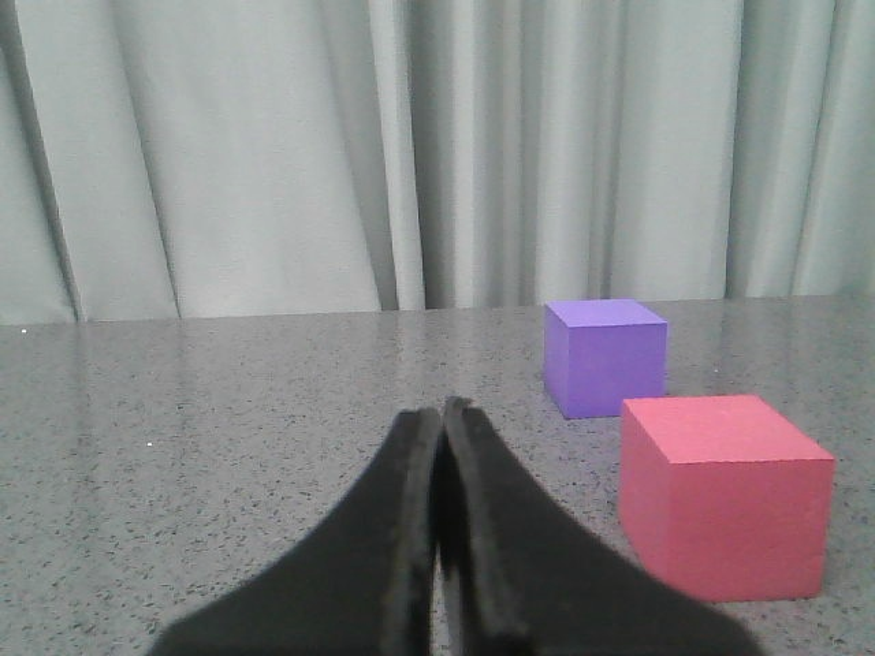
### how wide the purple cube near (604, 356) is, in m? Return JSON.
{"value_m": 0.080}

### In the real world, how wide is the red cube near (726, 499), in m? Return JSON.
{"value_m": 0.084}

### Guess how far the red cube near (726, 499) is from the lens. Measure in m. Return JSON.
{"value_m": 0.245}

